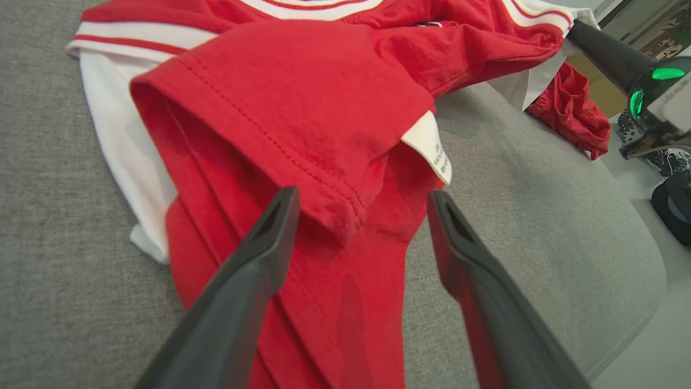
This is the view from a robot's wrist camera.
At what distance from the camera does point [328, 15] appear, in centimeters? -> About 18.0 centimeters.
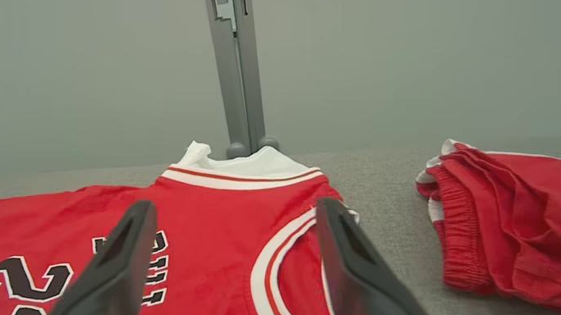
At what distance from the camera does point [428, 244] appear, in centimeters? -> About 28.7 centimeters.
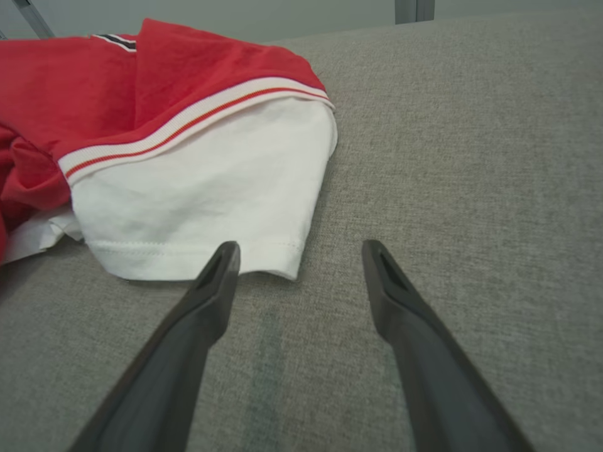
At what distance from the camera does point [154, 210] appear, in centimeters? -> About 14.3 centimeters.
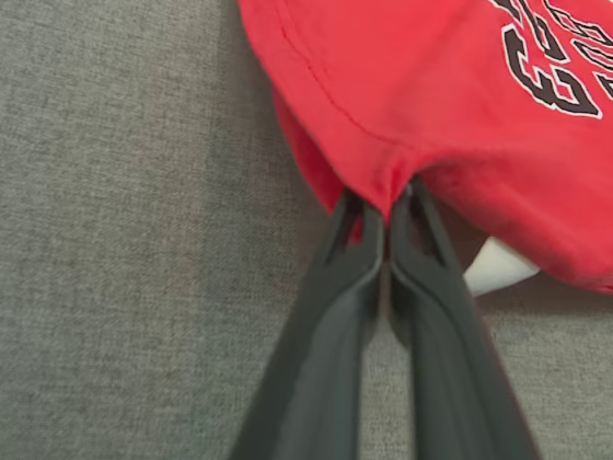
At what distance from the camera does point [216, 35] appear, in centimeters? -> About 19.0 centimeters.
